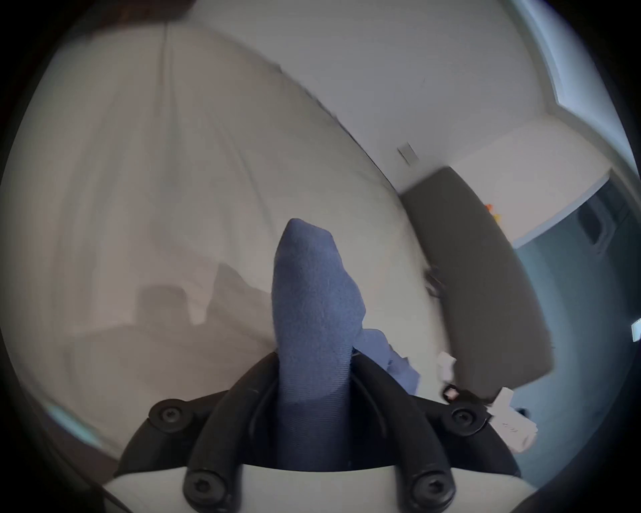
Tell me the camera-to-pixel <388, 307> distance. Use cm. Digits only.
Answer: 42.7
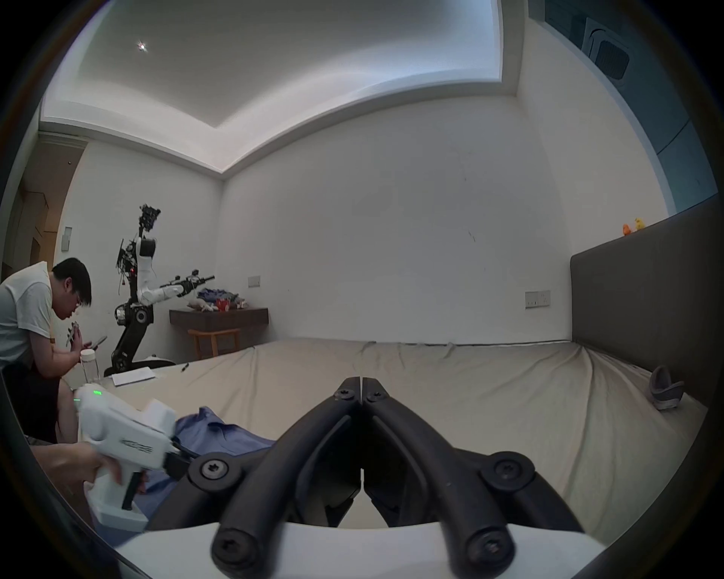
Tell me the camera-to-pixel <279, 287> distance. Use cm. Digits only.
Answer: 169.6
